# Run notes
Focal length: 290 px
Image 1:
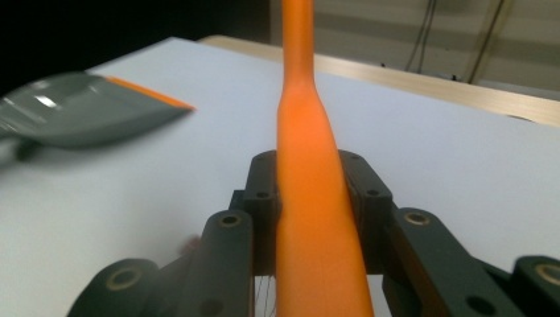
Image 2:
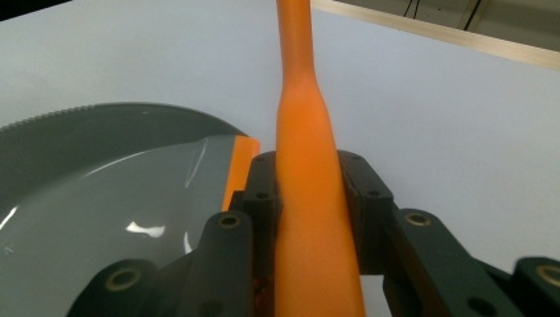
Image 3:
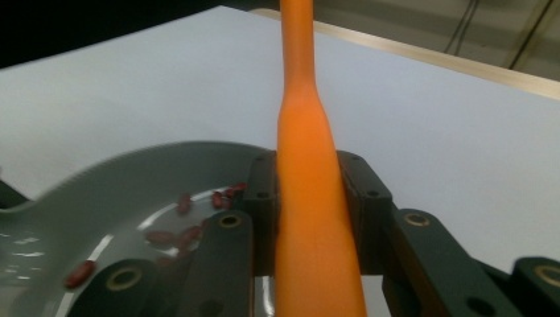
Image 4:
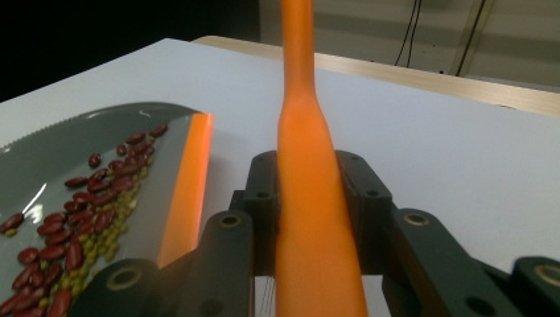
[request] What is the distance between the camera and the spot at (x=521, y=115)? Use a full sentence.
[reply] The spot at (x=521, y=115) appears at a camera distance of 27.6 centimetres.
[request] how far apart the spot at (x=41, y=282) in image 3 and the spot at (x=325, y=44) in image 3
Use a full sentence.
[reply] The distance of the spot at (x=41, y=282) in image 3 from the spot at (x=325, y=44) in image 3 is about 36.3 centimetres.
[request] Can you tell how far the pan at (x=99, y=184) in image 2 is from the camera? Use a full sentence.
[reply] The depth of the pan at (x=99, y=184) in image 2 is 17.1 centimetres.
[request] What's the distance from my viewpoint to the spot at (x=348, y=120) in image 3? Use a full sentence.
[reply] The spot at (x=348, y=120) in image 3 is at a depth of 25.0 centimetres.
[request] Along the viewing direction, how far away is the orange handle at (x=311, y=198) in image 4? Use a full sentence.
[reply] The range from the camera to the orange handle at (x=311, y=198) in image 4 is 8.5 centimetres.
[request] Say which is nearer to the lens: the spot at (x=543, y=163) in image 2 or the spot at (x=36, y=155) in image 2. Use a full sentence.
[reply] Of the spot at (x=543, y=163) in image 2 and the spot at (x=36, y=155) in image 2, the camera is closer to the spot at (x=36, y=155) in image 2.
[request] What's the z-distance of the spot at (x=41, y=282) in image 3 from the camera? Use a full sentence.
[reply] From the look of it, the spot at (x=41, y=282) in image 3 is 14.1 centimetres from the camera.
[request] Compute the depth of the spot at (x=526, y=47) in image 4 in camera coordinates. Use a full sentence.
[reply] The distance between the camera and the spot at (x=526, y=47) in image 4 comes out to 108.7 centimetres.
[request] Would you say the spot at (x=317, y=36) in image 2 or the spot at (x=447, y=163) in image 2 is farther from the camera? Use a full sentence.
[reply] Of the spot at (x=317, y=36) in image 2 and the spot at (x=447, y=163) in image 2, the camera is farther from the spot at (x=317, y=36) in image 2.
